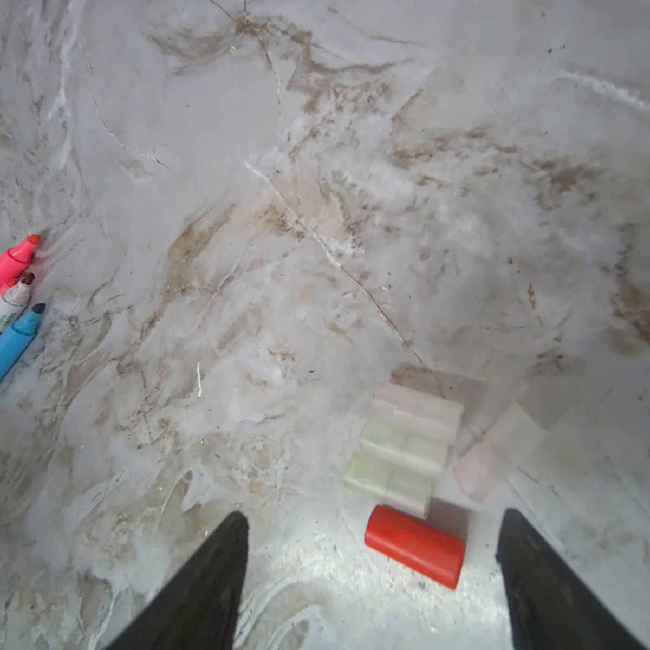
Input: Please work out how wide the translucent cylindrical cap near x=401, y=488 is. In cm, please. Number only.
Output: 1.6
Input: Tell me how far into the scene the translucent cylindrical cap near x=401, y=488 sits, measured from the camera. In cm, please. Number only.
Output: 14.9
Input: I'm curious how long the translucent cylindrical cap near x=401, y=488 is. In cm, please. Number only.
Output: 3.9
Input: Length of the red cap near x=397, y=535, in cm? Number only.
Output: 3.8
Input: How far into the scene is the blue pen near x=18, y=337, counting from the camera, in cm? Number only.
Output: 26.0
